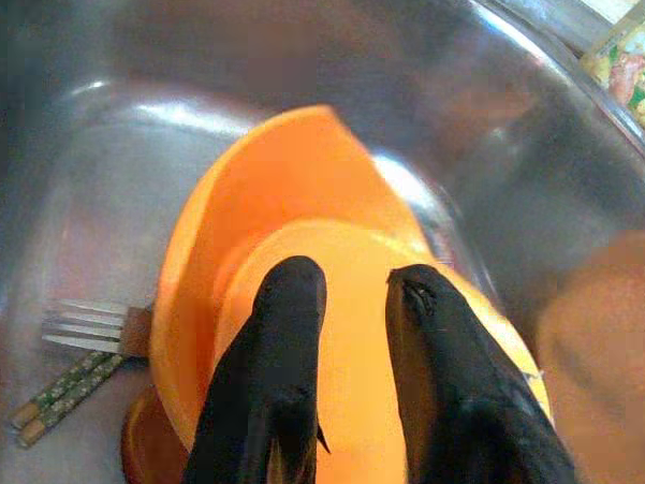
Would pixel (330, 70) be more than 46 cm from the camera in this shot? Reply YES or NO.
NO
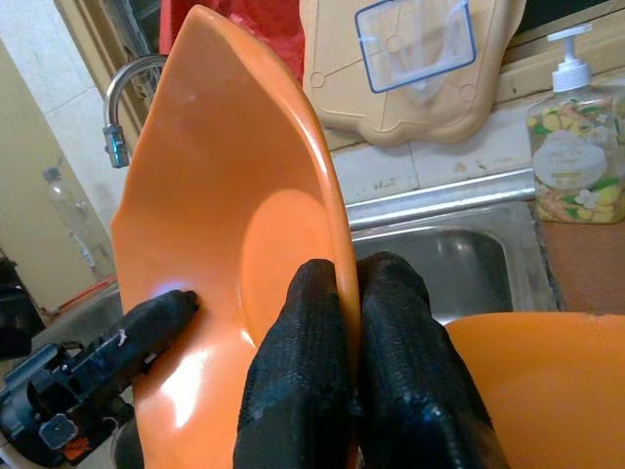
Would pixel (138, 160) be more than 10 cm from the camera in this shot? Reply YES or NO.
YES
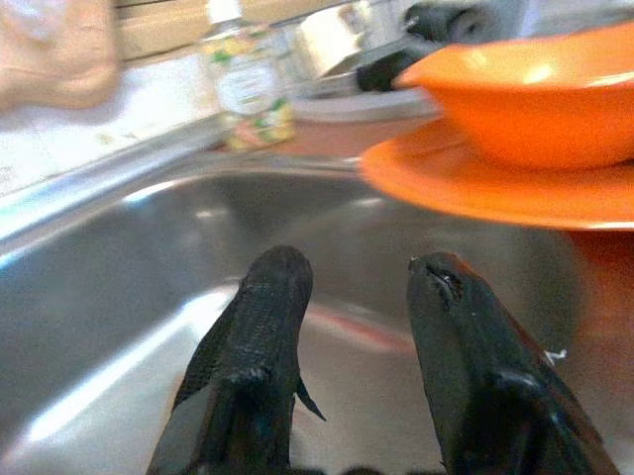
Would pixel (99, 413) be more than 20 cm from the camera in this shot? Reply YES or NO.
YES
